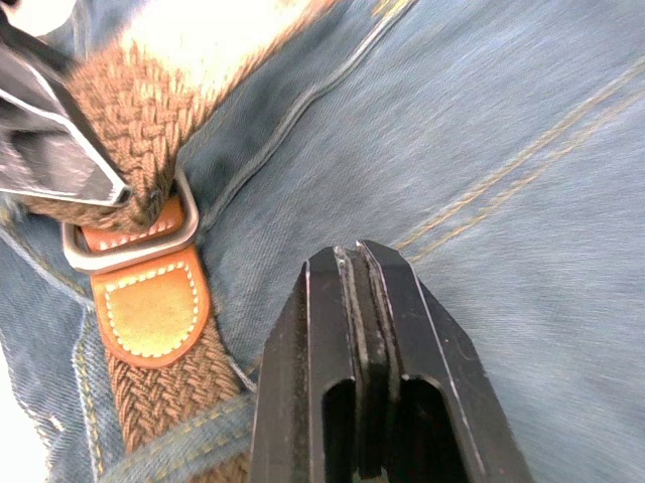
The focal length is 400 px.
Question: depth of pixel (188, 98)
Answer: 0.101 m

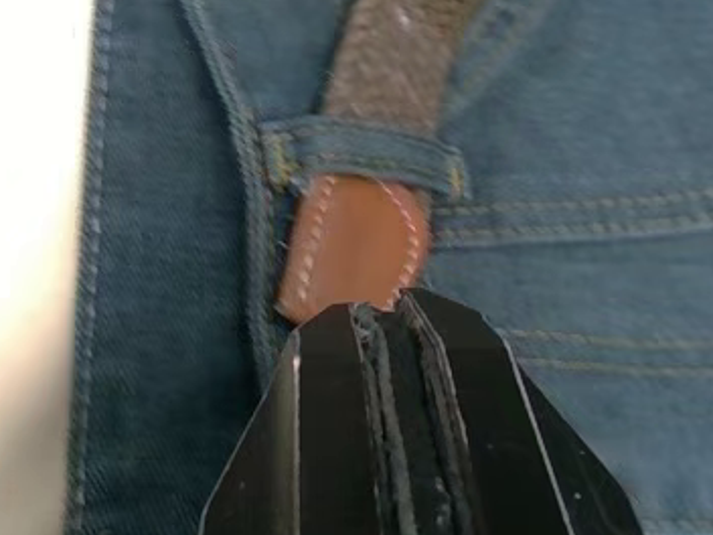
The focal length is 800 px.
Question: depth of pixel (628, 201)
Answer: 0.192 m

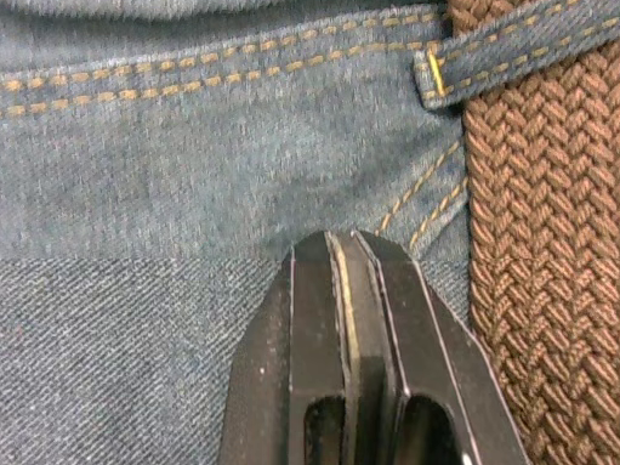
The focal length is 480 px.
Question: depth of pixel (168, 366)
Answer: 0.089 m

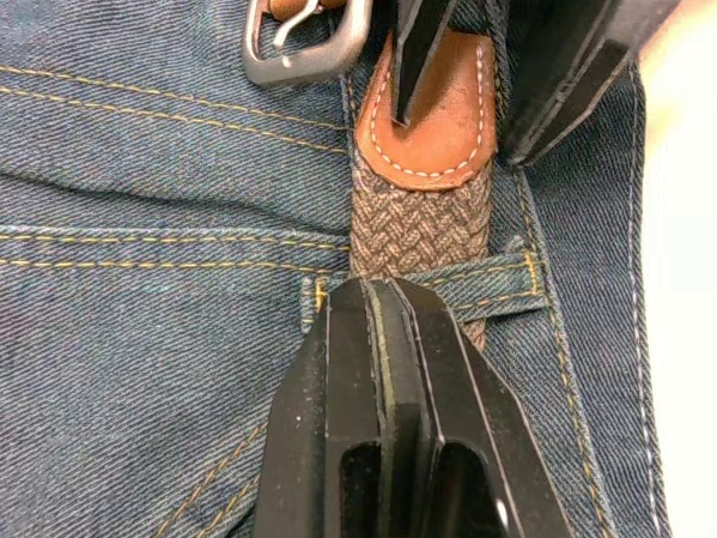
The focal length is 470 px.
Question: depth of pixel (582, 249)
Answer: 0.106 m

